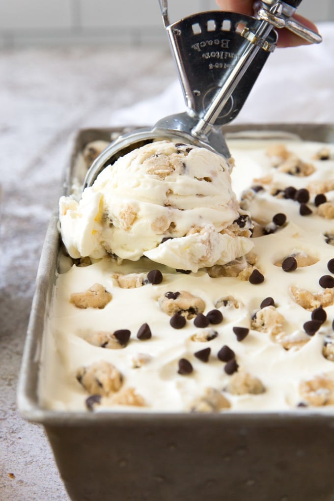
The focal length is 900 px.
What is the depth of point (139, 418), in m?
0.270
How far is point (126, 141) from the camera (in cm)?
37.7
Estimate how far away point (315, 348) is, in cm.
30.8
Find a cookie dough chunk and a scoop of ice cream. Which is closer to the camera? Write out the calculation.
Cookie dough chunk: at (103, 340), depth ≈ 31.3 cm
Scoop of ice cream: at (158, 209), depth ≈ 34.8 cm
Compare the depths: 31.3 < 34.8
Closer: cookie dough chunk
